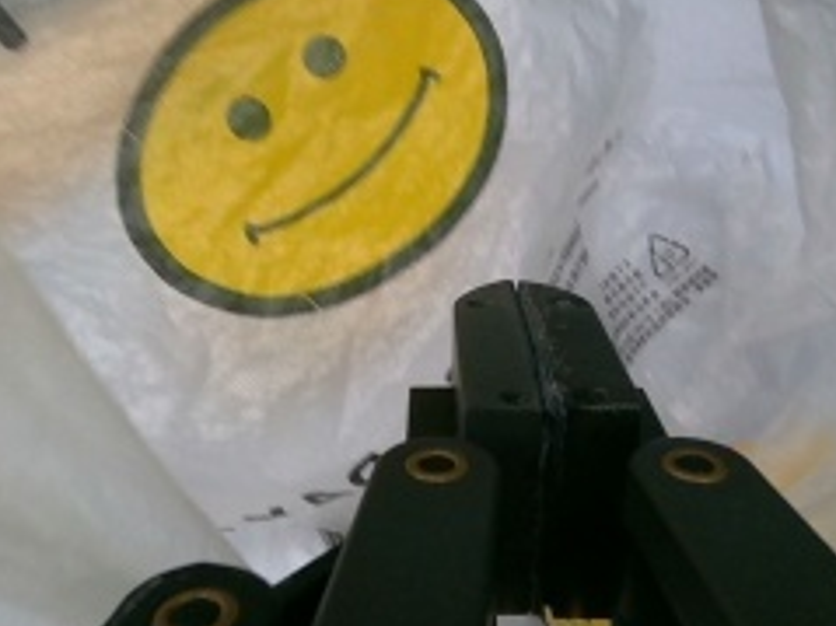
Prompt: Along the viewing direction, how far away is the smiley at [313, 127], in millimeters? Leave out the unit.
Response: 221

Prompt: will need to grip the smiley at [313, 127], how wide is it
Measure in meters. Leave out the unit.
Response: 0.125

